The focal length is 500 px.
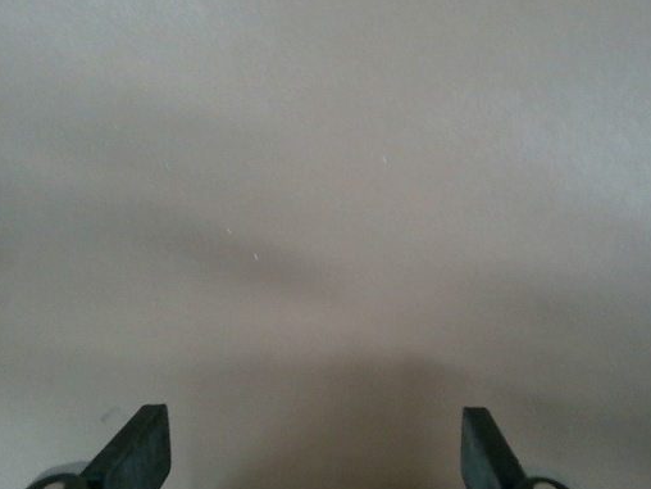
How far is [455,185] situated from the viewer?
324 mm

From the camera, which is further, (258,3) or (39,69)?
(39,69)

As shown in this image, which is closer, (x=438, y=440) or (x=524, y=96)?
(x=524, y=96)

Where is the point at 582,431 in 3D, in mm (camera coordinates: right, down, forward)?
(187, 136, 350)

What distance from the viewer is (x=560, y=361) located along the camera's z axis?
13.43 inches

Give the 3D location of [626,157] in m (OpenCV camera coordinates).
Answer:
(0.193, -0.056, 0.309)

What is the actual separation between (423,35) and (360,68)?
0.044m

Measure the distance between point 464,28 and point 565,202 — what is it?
5.06 inches

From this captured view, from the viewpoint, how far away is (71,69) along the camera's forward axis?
1.102 ft

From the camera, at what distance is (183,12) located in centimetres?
32.0

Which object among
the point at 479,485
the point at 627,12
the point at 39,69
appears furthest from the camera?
the point at 39,69

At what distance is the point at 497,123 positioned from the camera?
12.34 inches

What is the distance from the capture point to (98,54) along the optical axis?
332mm

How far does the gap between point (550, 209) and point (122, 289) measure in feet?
0.996

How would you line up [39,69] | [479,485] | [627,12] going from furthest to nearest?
[39,69], [627,12], [479,485]

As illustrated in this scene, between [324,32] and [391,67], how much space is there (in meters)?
0.047

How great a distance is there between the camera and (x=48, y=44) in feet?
1.096

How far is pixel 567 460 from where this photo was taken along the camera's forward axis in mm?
356

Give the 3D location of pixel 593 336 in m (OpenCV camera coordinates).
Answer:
(0.186, 0.064, 0.335)

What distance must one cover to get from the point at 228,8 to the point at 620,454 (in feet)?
1.353

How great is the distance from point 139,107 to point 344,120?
138 mm

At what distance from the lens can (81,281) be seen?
0.367 m

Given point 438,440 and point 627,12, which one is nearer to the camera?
point 627,12
